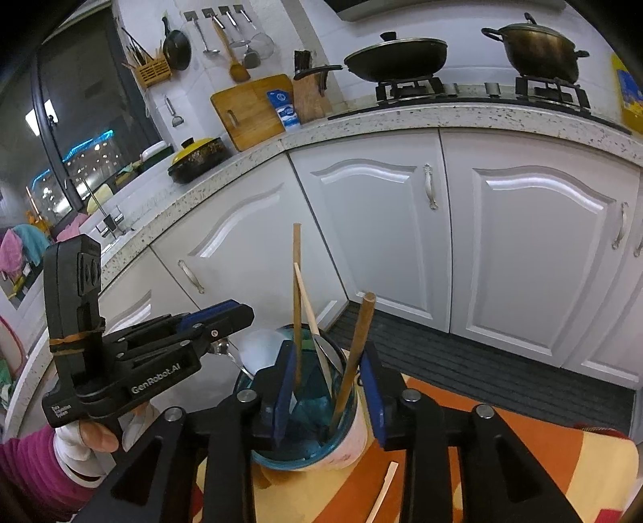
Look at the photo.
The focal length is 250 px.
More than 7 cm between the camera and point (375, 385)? Yep.
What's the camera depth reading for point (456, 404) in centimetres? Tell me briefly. Somewhere near 23.6 cm.
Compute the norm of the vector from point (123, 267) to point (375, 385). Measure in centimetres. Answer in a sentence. It's about 55.0 cm.
